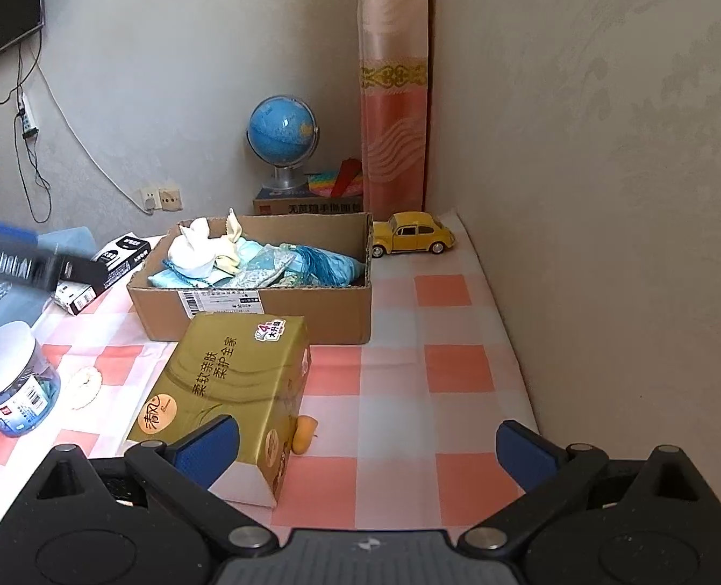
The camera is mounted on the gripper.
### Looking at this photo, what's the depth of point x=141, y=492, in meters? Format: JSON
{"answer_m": 0.074}

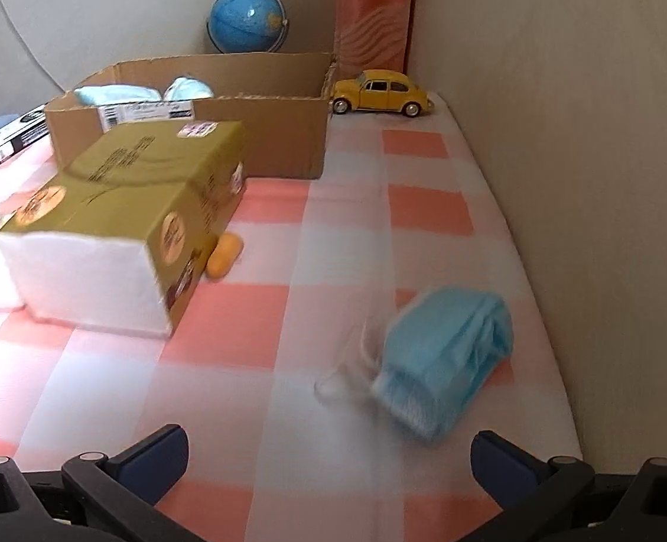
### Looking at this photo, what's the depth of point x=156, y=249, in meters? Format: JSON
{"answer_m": 0.178}

